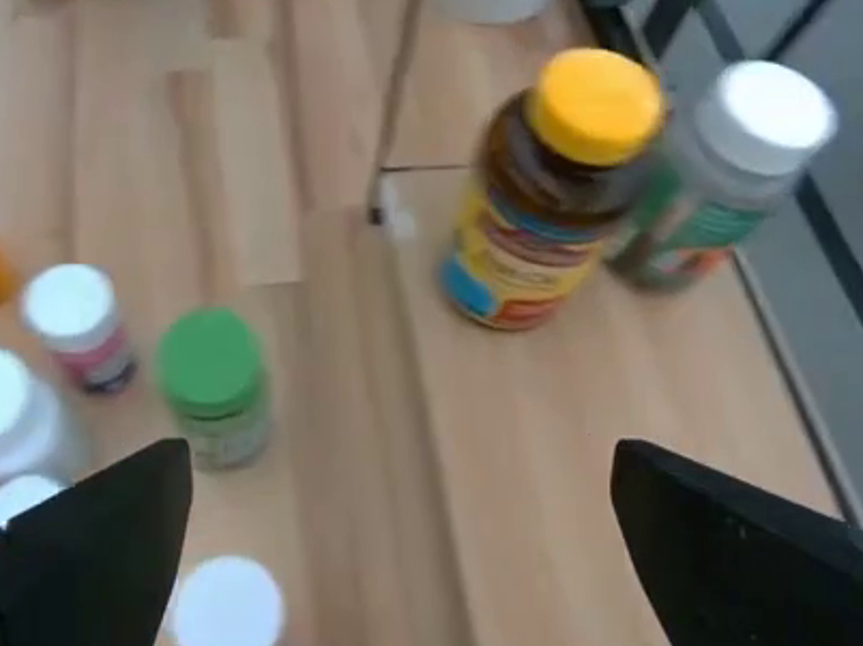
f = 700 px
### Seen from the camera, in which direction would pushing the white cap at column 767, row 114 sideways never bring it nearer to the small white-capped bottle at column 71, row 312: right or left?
right

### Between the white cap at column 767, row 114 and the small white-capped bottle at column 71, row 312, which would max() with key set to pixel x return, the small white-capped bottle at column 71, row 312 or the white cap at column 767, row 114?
the white cap

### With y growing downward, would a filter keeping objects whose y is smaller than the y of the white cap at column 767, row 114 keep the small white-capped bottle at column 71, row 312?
no

